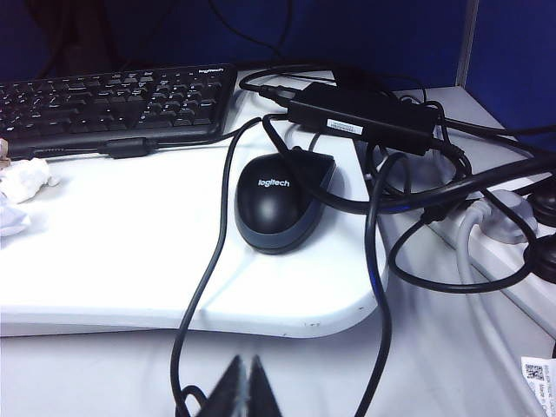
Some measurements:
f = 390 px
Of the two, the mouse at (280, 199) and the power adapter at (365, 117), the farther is the power adapter.
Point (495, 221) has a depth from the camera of 27.1 cm.
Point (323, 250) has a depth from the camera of 24.0 cm.
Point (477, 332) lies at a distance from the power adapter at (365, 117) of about 19.3 cm.
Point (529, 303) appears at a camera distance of 24.8 cm.
